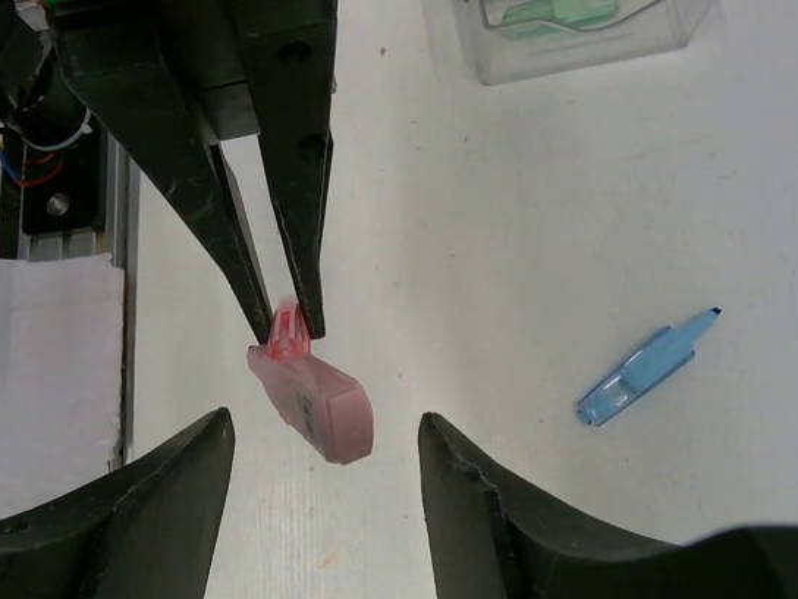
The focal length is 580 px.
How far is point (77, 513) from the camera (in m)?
0.082
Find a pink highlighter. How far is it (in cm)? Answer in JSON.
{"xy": [314, 397], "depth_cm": 13.7}
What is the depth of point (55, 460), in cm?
43.2
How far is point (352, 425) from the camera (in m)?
0.138
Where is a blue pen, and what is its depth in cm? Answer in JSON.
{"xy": [666, 351], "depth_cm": 37.1}
